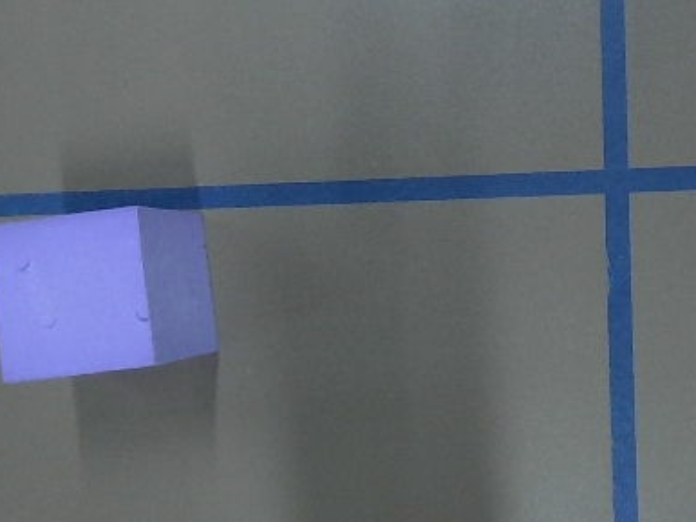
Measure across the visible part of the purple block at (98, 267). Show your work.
True size ≈ 5.9 cm
Edges: (91, 211), (111, 369)
Apparent size = √((111 − 91)² + (369 − 211)²) = 159 px
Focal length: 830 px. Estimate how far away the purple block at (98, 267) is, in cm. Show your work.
Distance = focal length × true size ÷ apparent size = 830 × 5.9 ÷ 159 = 30.8 cm
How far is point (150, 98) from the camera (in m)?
0.372
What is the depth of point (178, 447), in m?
0.368
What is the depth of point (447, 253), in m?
0.357
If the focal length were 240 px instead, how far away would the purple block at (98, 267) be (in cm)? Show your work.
Distance = focal length × true size ÷ apparent size = 240 × 5.9 ÷ 159 = 8.9 cm
